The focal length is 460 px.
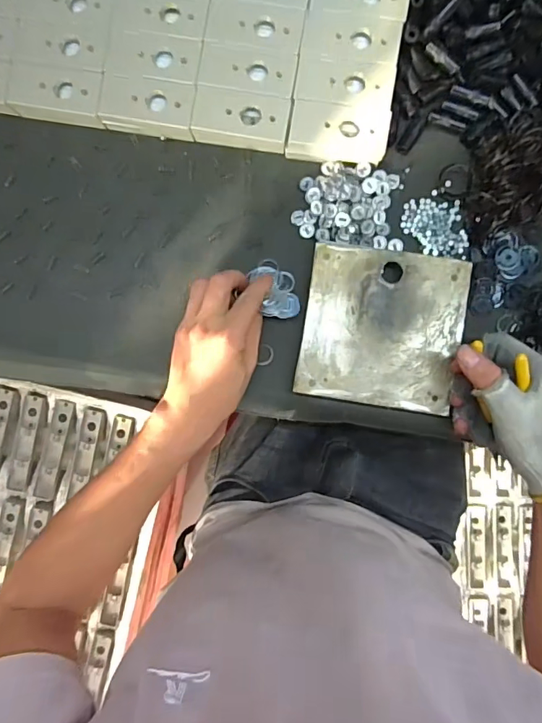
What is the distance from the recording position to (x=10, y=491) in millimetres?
716

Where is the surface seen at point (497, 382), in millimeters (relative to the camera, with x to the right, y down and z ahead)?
(183, 17, 369)

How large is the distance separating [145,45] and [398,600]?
1.803 feet

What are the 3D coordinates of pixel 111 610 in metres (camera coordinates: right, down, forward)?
(-0.247, 0.386, 0.707)

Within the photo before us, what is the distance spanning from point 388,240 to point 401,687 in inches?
14.40

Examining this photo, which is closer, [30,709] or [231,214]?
[30,709]

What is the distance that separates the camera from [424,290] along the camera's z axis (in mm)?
435

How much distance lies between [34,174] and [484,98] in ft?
1.491

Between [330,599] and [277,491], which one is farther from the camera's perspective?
[277,491]

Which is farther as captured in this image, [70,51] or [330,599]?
[70,51]

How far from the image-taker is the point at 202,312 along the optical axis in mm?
398

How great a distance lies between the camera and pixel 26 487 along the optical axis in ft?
2.322

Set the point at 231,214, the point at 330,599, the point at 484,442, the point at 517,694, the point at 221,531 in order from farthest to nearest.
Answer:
the point at 221,531 → the point at 231,214 → the point at 484,442 → the point at 330,599 → the point at 517,694

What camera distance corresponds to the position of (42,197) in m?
0.481

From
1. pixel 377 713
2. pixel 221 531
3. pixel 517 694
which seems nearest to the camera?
pixel 377 713

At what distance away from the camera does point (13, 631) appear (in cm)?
37.5

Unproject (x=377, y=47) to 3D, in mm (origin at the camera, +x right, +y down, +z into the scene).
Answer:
(101, -297, 433)

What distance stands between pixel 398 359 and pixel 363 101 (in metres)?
0.248

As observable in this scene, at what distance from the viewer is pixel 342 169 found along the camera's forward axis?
1.481 feet

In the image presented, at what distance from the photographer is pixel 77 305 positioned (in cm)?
47.7

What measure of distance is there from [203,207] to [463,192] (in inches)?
10.20

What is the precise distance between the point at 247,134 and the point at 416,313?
0.239m

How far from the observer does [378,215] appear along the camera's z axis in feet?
1.480
